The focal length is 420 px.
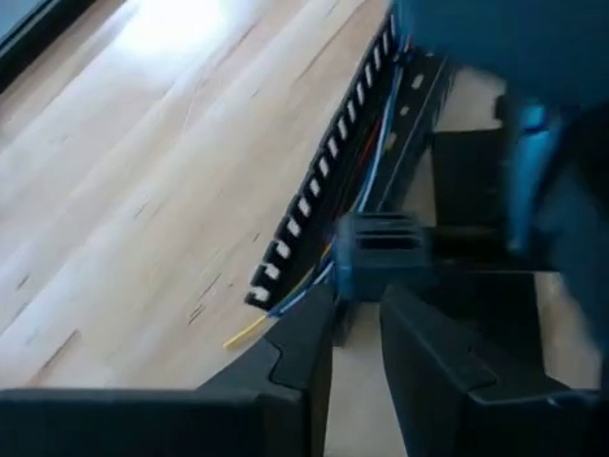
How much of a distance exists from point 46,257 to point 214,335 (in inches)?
5.78

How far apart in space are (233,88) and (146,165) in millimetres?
88

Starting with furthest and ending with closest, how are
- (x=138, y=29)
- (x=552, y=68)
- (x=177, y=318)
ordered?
(x=138, y=29) > (x=177, y=318) > (x=552, y=68)

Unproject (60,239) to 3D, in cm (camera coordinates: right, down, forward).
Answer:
(-17.9, 0.8, 31.1)

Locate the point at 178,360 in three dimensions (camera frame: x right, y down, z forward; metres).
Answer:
(-0.078, 0.082, 0.263)

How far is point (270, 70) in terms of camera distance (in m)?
0.32

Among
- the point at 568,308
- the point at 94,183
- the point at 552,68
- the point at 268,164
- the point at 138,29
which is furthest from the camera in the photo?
the point at 138,29

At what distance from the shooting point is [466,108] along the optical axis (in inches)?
10.96

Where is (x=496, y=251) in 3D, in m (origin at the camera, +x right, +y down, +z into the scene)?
(0.076, 0.009, 0.163)

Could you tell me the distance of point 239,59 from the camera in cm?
33.3

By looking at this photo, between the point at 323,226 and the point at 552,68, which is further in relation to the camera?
the point at 323,226

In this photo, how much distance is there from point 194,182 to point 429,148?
0.16 metres

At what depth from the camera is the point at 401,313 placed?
0.279 ft

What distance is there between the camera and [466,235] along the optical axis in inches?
6.61

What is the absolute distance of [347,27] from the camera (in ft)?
1.05

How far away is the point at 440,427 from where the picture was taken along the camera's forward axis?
64mm

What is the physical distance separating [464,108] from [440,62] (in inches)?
1.33

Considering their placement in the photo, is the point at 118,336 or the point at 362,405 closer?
the point at 362,405

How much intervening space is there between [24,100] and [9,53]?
0.05m

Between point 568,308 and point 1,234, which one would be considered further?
point 1,234

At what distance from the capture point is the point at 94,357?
274 millimetres

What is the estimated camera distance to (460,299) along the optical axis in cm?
23.5

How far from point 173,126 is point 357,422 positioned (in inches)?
9.63
